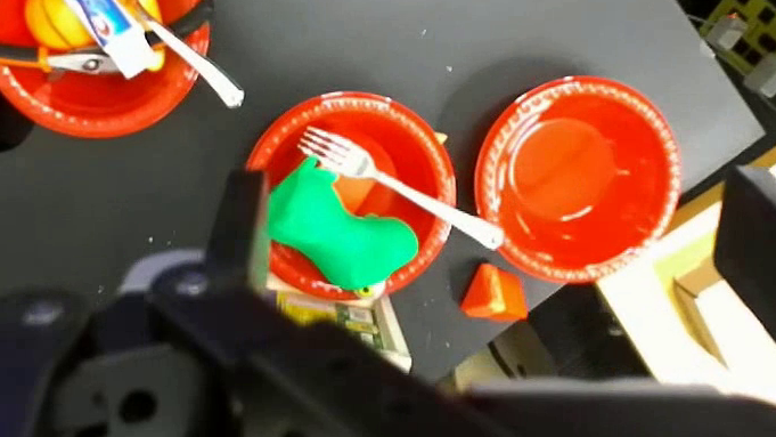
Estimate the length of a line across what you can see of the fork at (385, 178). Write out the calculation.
Physical size ≈ 17.9 cm
Opposite edges: (302, 137), (503, 237)
Size in pixels = √((503 − 302)² + (237 − 137)²) = 225 px
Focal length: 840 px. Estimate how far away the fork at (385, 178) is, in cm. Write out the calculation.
Depth = focal length × physical size / size in pixels = 840 × 17.9 / 225 = 66.8 cm
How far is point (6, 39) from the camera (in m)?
0.64
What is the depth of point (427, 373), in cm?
76.6
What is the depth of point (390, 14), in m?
0.72
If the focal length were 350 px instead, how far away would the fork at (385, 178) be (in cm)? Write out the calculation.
Depth = focal length × physical size / size in pixels = 350 × 17.9 / 225 = 27.8 cm
